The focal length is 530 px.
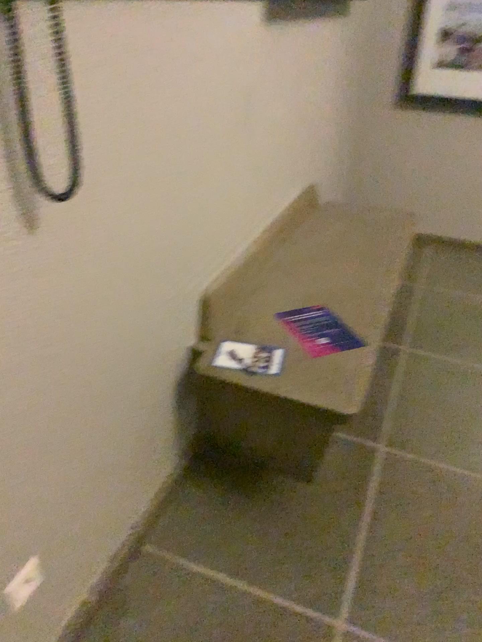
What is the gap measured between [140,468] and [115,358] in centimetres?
43

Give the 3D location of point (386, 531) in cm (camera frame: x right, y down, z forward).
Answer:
(45, 66, 163)

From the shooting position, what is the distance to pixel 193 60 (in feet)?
4.23

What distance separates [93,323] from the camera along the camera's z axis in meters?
1.14

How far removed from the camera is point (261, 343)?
1.67 metres

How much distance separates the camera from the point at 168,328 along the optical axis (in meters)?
1.50

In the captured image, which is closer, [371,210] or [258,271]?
[258,271]

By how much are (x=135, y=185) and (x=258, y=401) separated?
2.56 feet

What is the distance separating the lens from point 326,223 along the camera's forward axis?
8.55 ft

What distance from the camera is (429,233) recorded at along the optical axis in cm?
357

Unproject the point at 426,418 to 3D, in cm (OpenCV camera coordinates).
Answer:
(73, 41, 207)

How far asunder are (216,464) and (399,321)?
1.32m

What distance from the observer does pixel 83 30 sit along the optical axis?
0.91 meters

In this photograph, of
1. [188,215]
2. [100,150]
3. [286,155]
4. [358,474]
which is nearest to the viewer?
[100,150]

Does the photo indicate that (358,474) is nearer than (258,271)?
Yes

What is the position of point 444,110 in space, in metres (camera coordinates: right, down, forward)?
(1.22, -1.22, 3.19)

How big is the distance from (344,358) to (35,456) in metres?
0.92

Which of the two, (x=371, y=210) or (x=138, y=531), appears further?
(x=371, y=210)

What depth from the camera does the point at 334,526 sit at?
1637 millimetres

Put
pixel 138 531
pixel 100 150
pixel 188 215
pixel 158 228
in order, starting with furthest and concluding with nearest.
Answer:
pixel 138 531 → pixel 188 215 → pixel 158 228 → pixel 100 150

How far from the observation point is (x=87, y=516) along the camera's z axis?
1297 millimetres

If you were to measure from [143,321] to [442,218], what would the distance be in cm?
274

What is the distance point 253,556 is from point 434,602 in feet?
1.65
